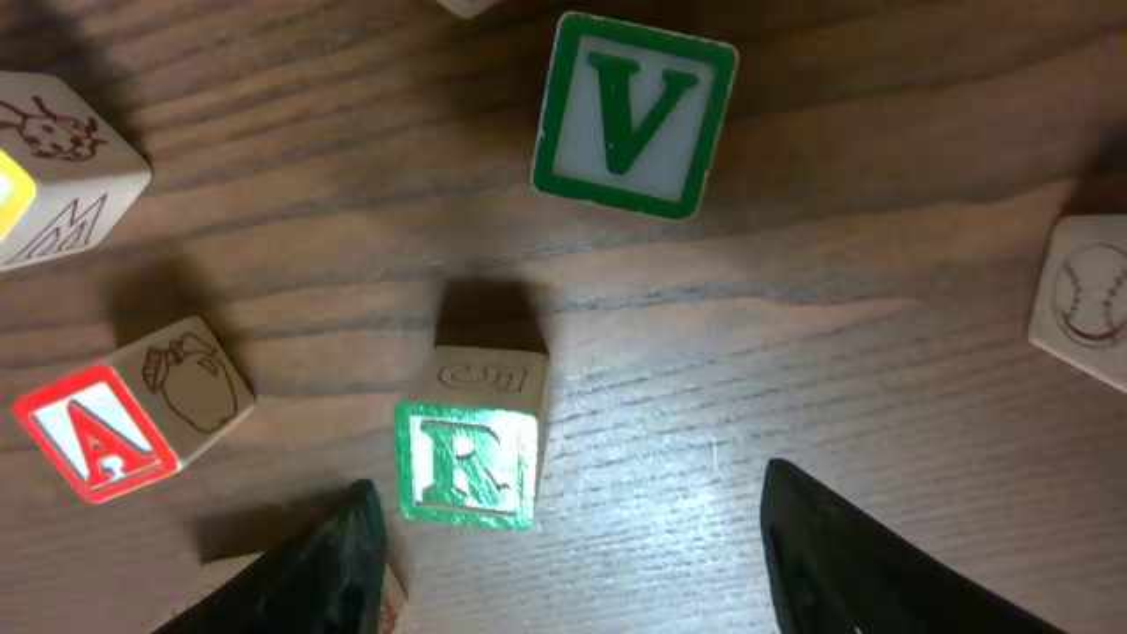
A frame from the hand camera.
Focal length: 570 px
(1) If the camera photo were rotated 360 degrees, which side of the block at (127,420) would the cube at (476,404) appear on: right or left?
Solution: right
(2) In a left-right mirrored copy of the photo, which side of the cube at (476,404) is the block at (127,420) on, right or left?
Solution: right
